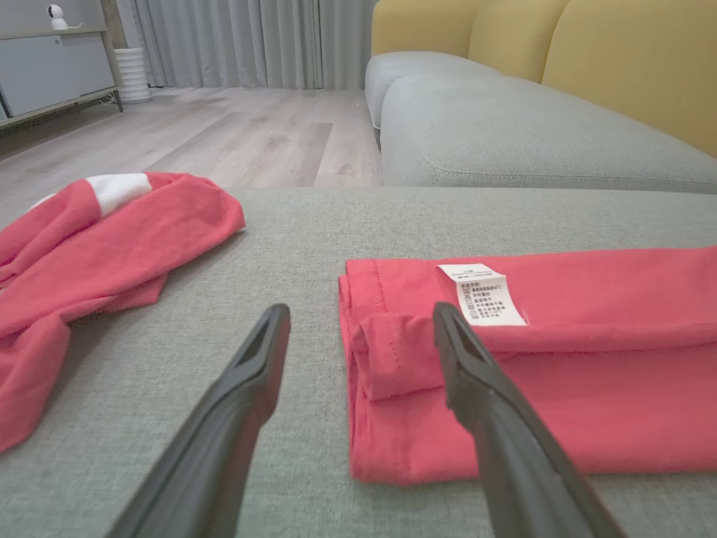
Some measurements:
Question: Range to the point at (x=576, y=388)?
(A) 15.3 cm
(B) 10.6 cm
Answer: (A) 15.3 cm

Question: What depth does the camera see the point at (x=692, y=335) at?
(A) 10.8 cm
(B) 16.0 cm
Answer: (B) 16.0 cm

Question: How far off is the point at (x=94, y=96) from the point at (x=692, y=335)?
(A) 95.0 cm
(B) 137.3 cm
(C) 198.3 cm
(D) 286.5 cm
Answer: (D) 286.5 cm

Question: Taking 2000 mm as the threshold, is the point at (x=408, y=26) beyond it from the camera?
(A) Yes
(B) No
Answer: (A) Yes

